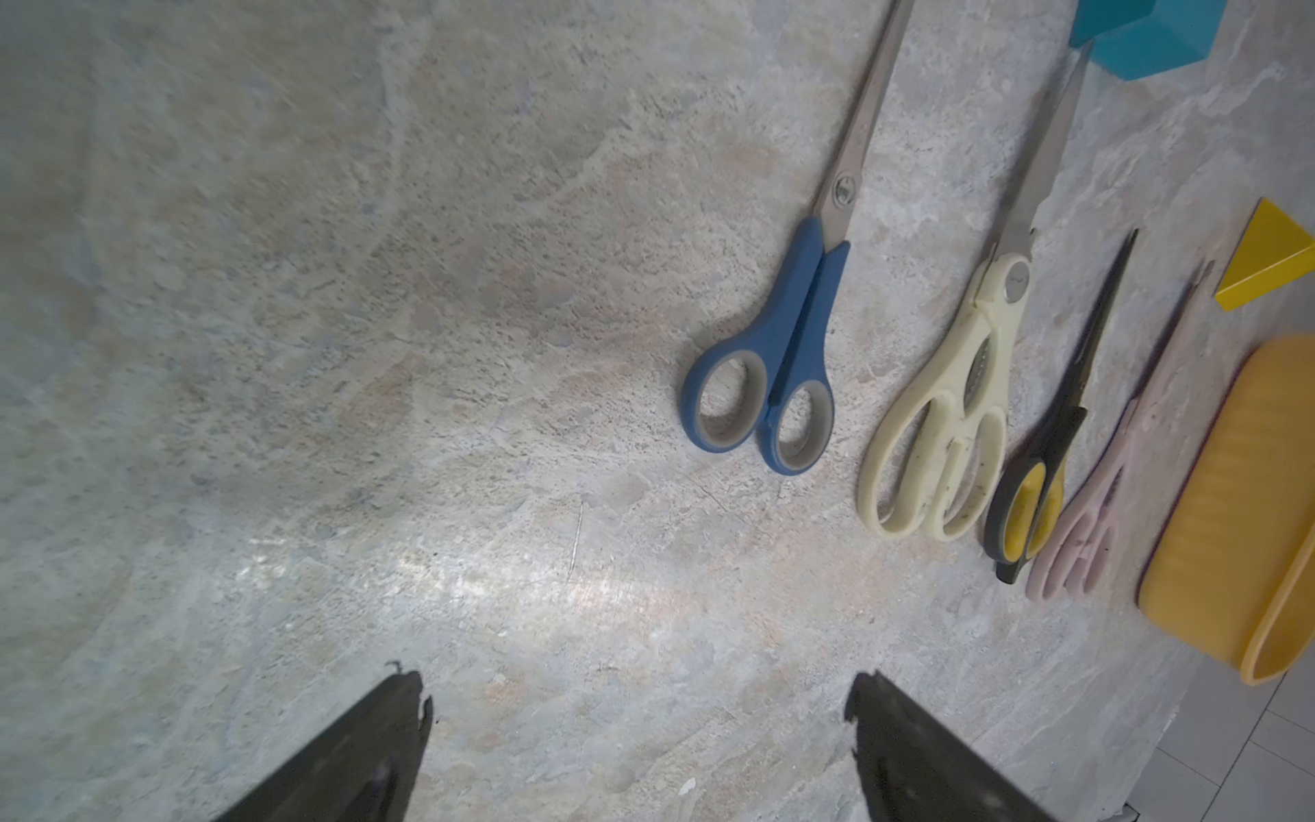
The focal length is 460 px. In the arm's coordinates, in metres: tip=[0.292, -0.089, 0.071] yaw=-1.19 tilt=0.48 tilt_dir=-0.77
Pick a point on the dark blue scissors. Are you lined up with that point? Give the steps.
Dark blue scissors: pixel (778, 346)
Where the gripper would land: (559, 547)
Gap right in the image ~ 0.075 m
Gap up in the image ~ 0.057 m
Image right, in the arm's axes = (cos(yaw), sin(yaw)) = (cos(-1.19), sin(-1.19)) = (0.372, -0.928)
Image up, in the arm's axes = (-sin(yaw), cos(yaw)) = (0.928, 0.372)
Move = gap right * image right + gap up * image up = 0.075 * (0.372, -0.928) + 0.057 * (0.928, 0.372) = (0.081, -0.048) m
Goal = tip + move = (0.292, -0.089) + (0.081, -0.048) = (0.373, -0.137) m
Length of the move = sqrt(0.081**2 + (-0.048)**2) = 0.094 m
Lined up (within 0.02 m)? 0.094 >= 0.02, so no
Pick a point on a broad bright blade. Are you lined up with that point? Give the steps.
Broad bright blade: pixel (1043, 169)
Where the gripper would land: (559, 547)
Gap right in the image ~ 0.204 m
Gap up in the image ~ 0.119 m
Image right, in the arm's axes = (cos(yaw), sin(yaw)) = (cos(-1.19), sin(-1.19)) = (0.372, -0.928)
Image up, in the arm's axes = (-sin(yaw), cos(yaw)) = (0.928, 0.372)
Move = gap right * image right + gap up * image up = 0.204 * (0.372, -0.928) + 0.119 * (0.928, 0.372) = (0.186, -0.145) m
Goal = tip + move = (0.292, -0.089) + (0.186, -0.145) = (0.478, -0.234) m
Length of the move = sqrt(0.186**2 + (-0.145)**2) = 0.236 m
Lined up (within 0.02 m)? 0.236 >= 0.02, so no
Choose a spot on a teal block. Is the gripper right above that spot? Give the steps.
Teal block: pixel (1153, 35)
Where the gripper would land: (559, 547)
Gap right in the image ~ 0.225 m
Gap up in the image ~ 0.159 m
Image right, in the arm's axes = (cos(yaw), sin(yaw)) = (cos(-1.19), sin(-1.19)) = (0.372, -0.928)
Image up, in the arm's axes = (-sin(yaw), cos(yaw)) = (0.928, 0.372)
Move = gap right * image right + gap up * image up = 0.225 * (0.372, -0.928) + 0.159 * (0.928, 0.372) = (0.231, -0.150) m
Goal = tip + move = (0.292, -0.089) + (0.231, -0.150) = (0.523, -0.239) m
Length of the move = sqrt(0.231**2 + (-0.150)**2) = 0.275 m
Lined up (within 0.02 m)? 0.275 >= 0.02, so no
